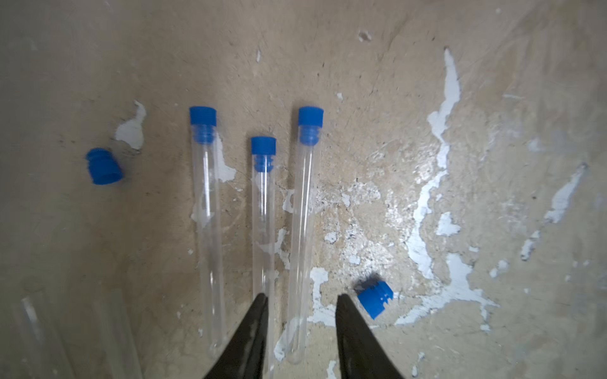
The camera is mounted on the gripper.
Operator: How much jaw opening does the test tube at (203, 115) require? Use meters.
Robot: 0.018
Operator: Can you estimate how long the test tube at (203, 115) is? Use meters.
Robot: 0.166
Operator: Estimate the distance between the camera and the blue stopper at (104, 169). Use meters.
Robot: 0.140
